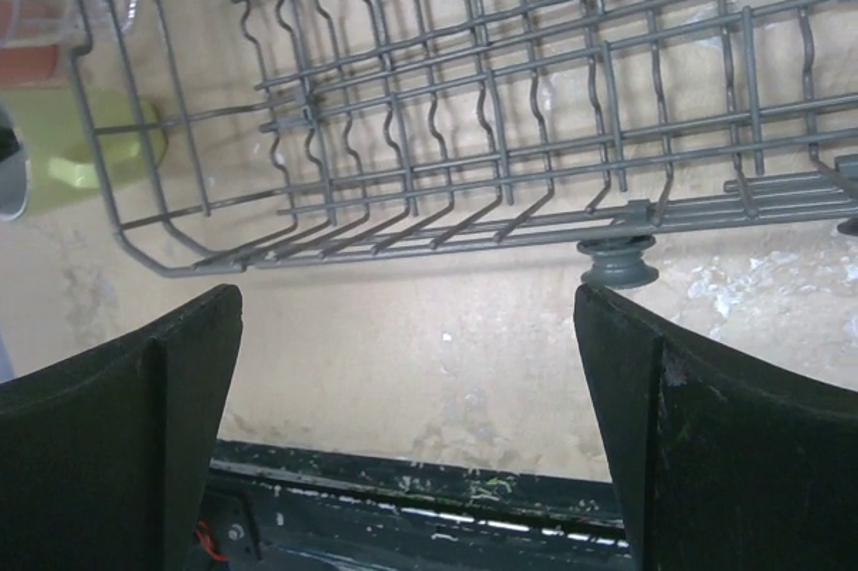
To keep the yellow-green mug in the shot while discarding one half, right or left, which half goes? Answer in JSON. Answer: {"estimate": "right"}
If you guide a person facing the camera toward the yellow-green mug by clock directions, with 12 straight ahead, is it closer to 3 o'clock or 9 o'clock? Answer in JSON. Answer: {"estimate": "3 o'clock"}
